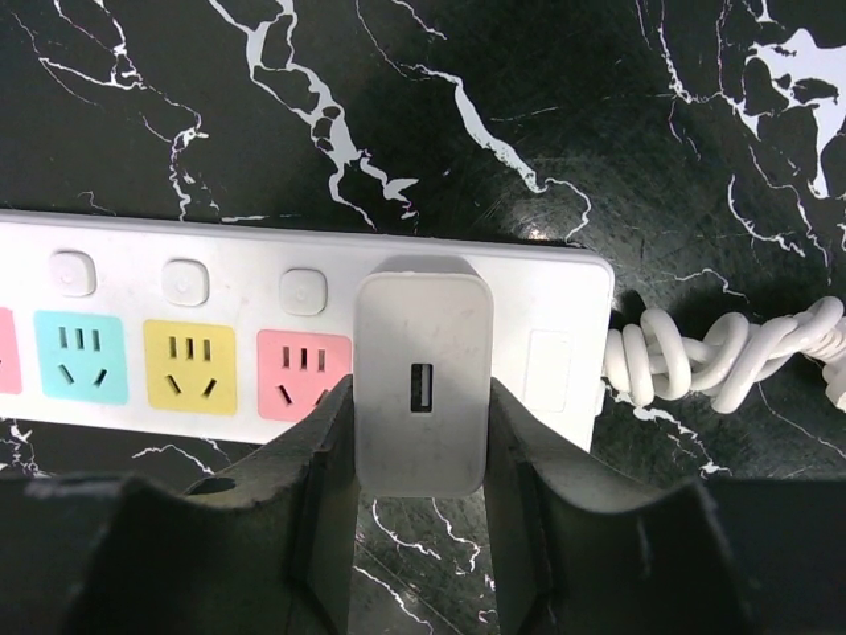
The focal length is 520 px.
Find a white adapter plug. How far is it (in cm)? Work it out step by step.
Pixel: (424, 310)
Edge pixels: (354, 377), (489, 377)
Apparent span = 489 - 354 = 135 px
Actual span: about 3.2 cm
Depth = focal length * actual span / apparent span = 520 * 3.2 / 135 = 12.3 cm
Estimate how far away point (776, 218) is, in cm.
18.6
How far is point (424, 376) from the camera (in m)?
0.121
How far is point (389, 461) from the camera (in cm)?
12.5
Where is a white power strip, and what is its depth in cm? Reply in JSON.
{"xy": [187, 330], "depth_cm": 18.1}
